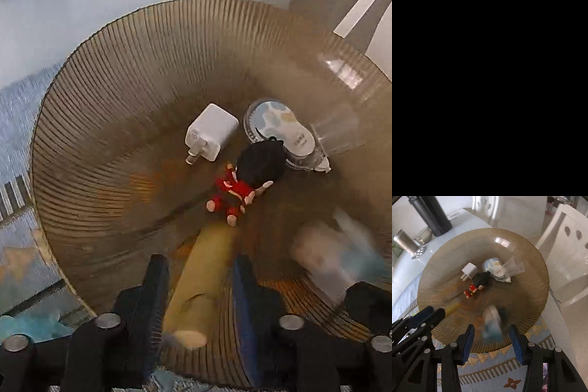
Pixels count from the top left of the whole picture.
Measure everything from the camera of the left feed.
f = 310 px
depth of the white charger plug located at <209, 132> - 20.9 centimetres
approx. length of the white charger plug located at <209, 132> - 4.7 centimetres
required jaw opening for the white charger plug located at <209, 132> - 2.7 centimetres
